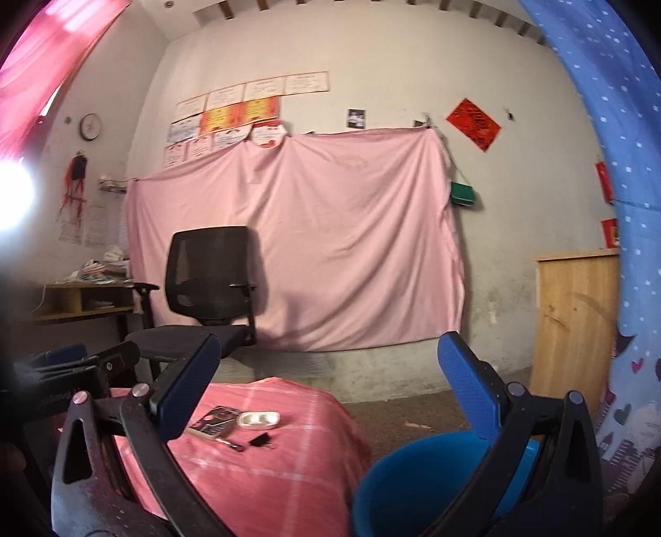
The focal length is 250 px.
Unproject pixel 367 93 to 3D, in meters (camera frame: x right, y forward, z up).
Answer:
(0.262, 1.320, 1.058)

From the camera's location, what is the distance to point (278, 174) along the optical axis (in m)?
1.288

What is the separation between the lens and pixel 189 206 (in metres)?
1.285

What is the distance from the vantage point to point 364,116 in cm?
131.0

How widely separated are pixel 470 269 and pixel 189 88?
2346 millimetres

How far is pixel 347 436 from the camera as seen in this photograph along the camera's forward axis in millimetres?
350

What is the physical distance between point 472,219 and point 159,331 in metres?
1.648

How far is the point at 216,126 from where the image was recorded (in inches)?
53.97

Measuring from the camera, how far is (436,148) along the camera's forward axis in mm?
1185

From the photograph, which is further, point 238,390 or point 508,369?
point 508,369

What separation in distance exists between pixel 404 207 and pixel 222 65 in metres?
1.775

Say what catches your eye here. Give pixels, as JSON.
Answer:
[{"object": "blue bin", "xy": [417, 483]}, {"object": "blue patterned curtain", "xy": [636, 231]}]

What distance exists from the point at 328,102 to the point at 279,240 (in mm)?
909

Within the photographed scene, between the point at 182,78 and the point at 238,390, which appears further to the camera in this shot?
the point at 182,78

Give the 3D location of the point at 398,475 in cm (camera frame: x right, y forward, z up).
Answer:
(9.8, 24.2, -28.6)

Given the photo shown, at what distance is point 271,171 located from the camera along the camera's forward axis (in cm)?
129.6

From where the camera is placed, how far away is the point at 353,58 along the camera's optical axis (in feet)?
4.417
